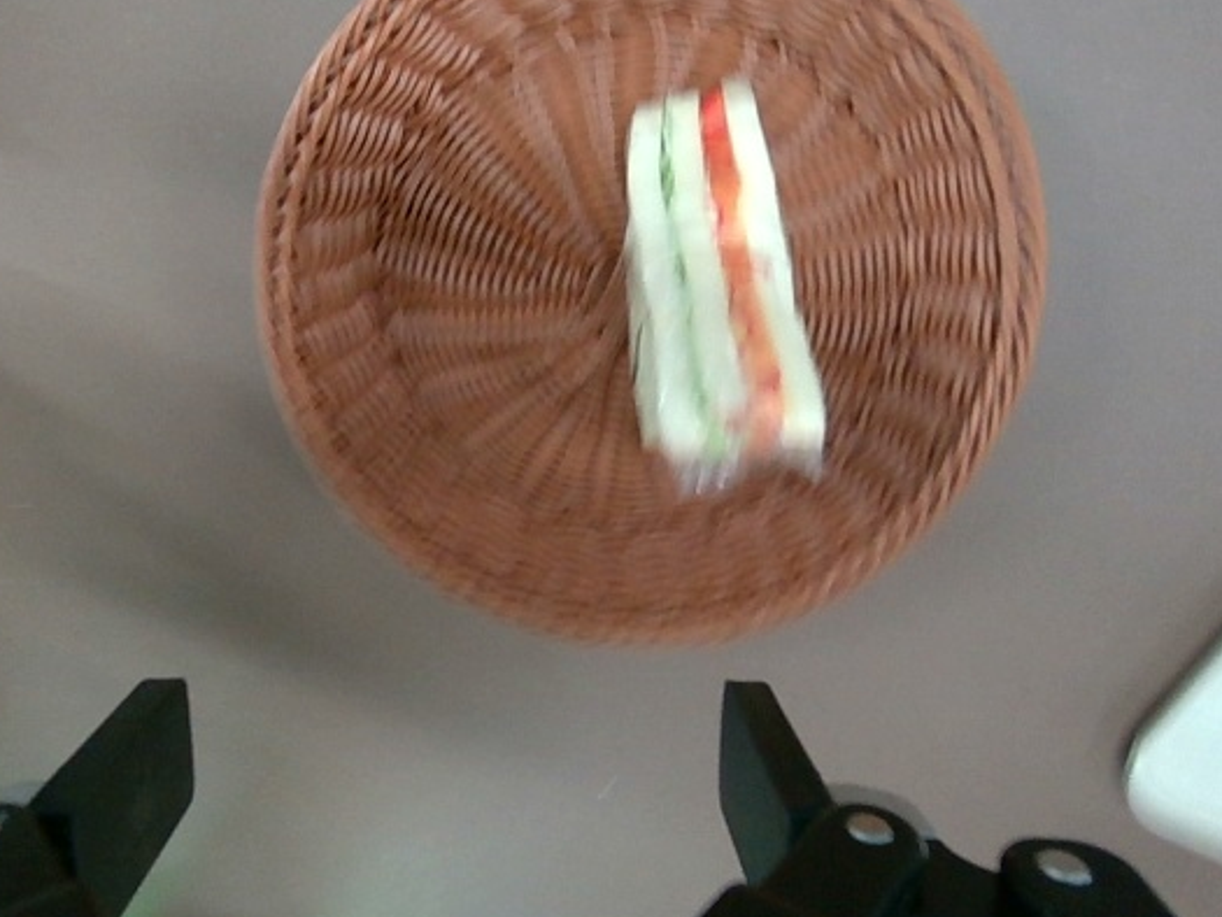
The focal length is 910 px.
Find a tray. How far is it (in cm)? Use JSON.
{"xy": [1211, 764], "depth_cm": 43.2}
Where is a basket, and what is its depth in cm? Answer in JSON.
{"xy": [431, 299], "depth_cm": 39.5}
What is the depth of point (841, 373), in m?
0.38
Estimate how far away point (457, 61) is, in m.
0.35
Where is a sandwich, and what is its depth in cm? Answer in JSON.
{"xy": [725, 278], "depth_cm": 29.4}
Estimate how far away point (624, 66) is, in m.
0.35
